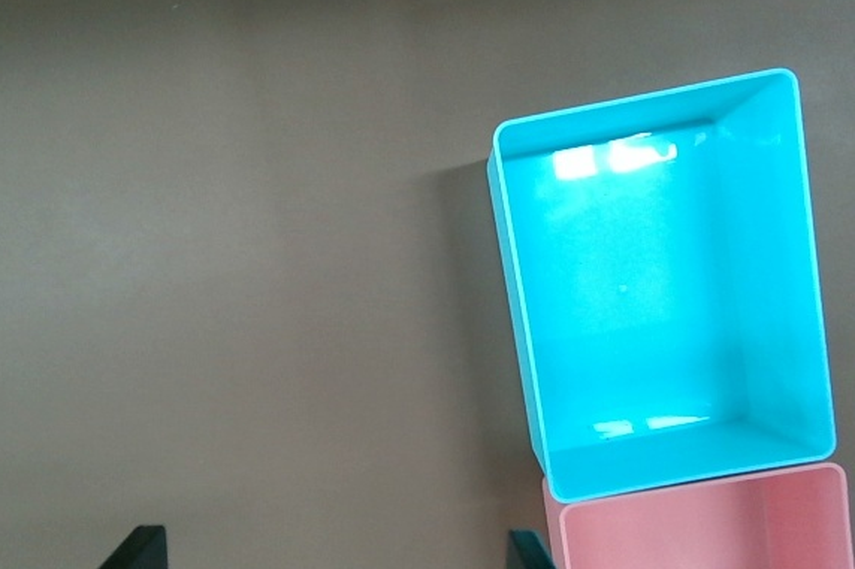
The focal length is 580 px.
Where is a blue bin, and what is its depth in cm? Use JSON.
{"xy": [653, 211], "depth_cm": 57.0}
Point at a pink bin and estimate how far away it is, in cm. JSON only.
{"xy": [743, 554], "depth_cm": 59.9}
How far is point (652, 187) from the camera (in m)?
0.57
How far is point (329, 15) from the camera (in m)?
0.56
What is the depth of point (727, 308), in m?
0.58
